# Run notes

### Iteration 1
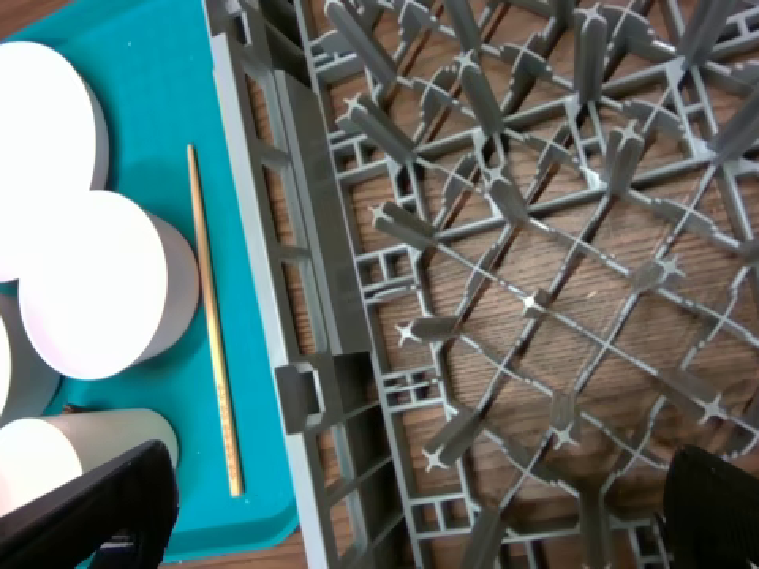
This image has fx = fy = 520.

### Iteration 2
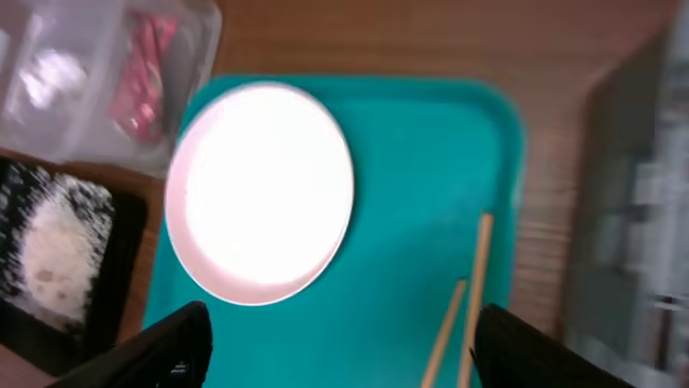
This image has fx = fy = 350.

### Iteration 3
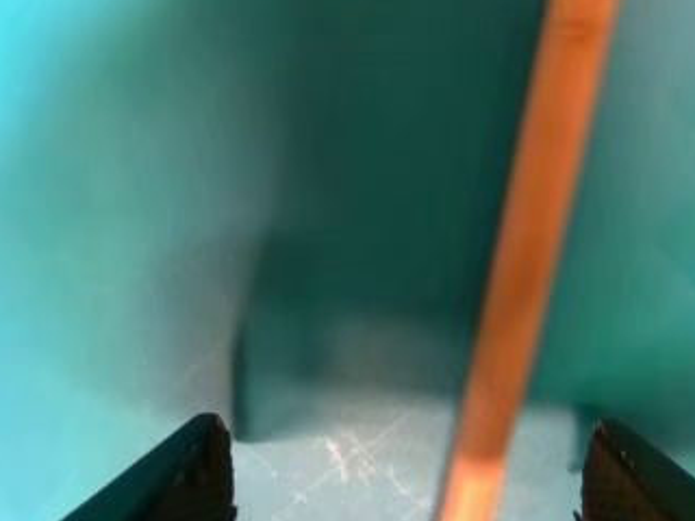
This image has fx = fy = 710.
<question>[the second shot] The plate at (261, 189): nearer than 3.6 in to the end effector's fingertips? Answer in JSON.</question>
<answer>{"estimate": false}</answer>
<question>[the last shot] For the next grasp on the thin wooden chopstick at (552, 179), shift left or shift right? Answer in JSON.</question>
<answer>{"estimate": "right"}</answer>
